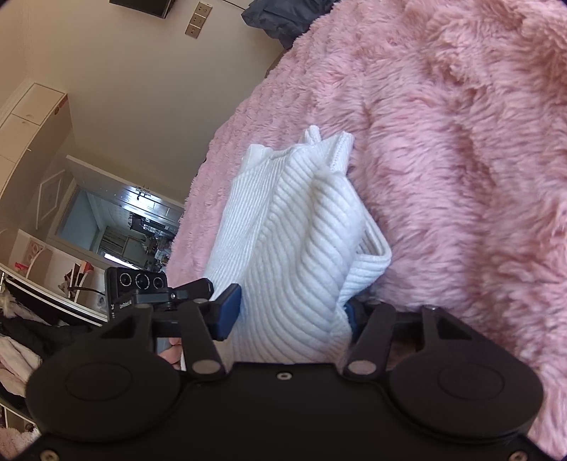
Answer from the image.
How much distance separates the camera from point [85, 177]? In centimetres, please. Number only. 256.4
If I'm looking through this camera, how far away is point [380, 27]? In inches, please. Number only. 7.8
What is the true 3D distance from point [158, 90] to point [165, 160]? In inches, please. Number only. 33.1
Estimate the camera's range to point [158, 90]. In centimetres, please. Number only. 165.0
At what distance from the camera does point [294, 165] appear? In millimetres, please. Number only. 169
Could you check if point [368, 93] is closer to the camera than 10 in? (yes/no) yes
